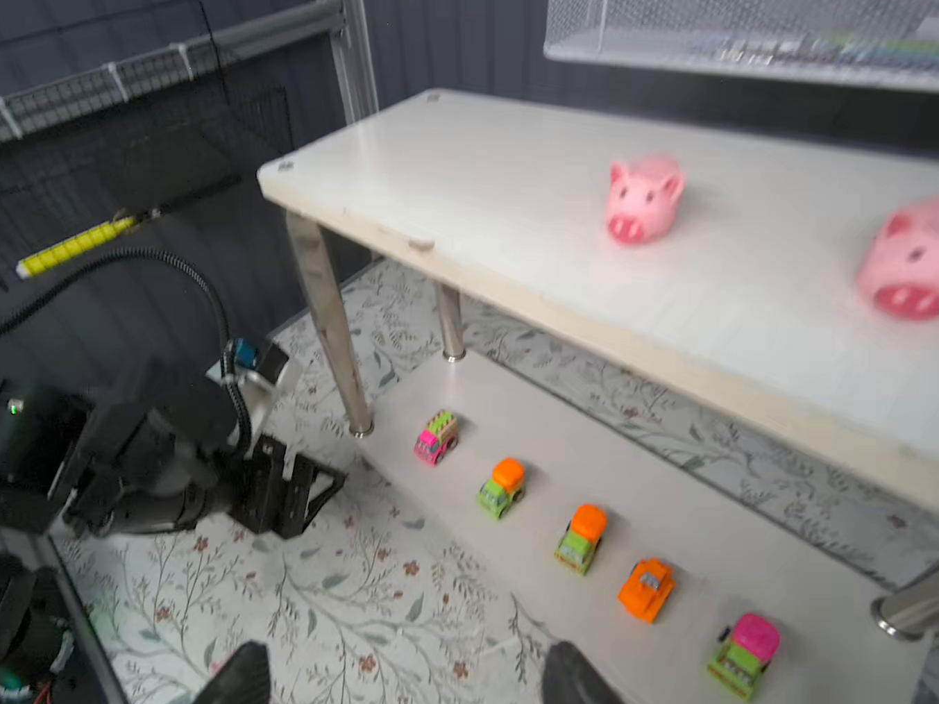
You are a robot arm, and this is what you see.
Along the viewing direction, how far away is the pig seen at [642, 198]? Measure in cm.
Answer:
20.8 centimetres
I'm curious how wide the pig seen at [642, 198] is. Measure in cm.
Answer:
3.0 centimetres
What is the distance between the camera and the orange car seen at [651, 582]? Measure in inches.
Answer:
14.3 inches
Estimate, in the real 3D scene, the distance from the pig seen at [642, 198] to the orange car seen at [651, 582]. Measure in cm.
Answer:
28.1 centimetres
